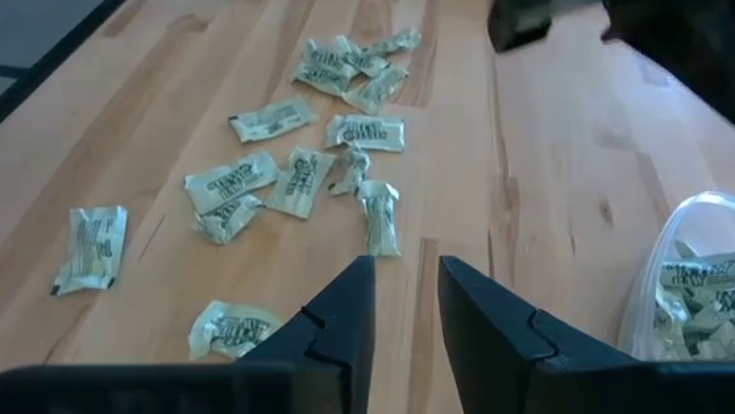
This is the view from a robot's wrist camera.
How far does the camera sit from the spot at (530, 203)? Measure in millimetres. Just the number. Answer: 297
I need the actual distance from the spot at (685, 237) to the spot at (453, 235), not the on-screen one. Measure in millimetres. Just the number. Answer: 147
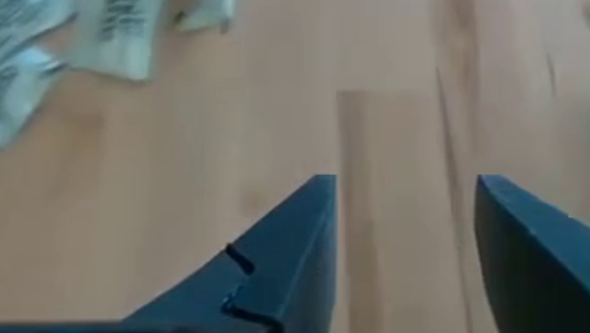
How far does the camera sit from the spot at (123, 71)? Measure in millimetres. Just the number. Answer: 226
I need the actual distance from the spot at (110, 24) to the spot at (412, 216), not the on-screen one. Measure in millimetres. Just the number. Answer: 137
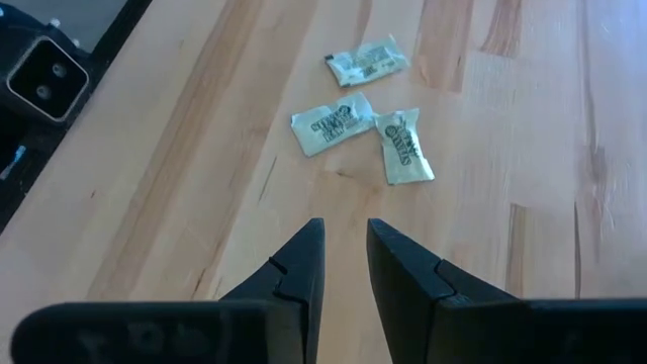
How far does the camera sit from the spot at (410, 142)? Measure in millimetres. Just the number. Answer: 235
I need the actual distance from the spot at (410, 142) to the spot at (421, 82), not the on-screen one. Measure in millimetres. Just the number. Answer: 57
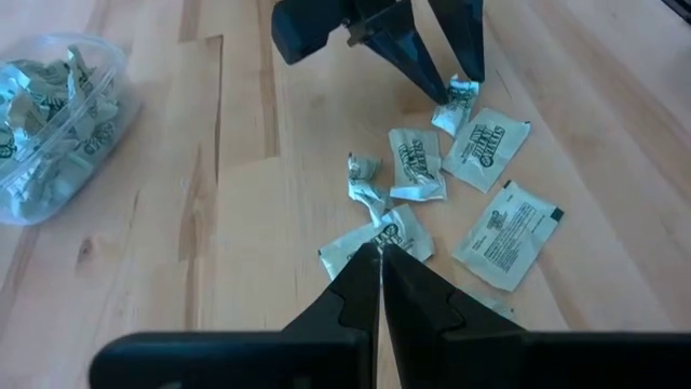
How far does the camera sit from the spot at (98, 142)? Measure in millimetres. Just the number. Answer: 241
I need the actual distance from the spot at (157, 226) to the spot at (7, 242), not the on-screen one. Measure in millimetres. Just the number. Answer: 101
